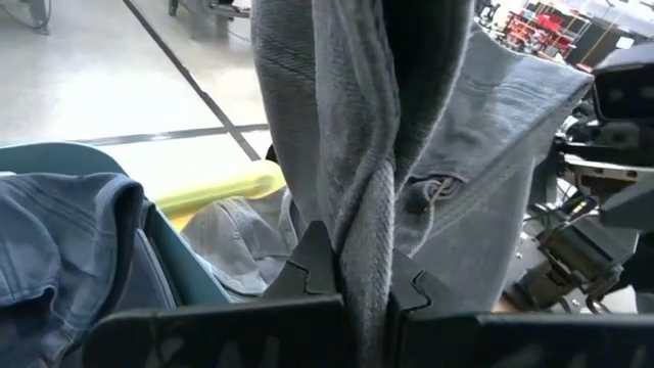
Please report the distance between the lens and the spot at pixel 633,83. Answer: 0.234 meters
Give me the range from the camera to the spot at pixel 596,245. Answer: 0.432 meters
Tell me the distance between the camera and the spot at pixel 152,88. Answer: 2.371 meters
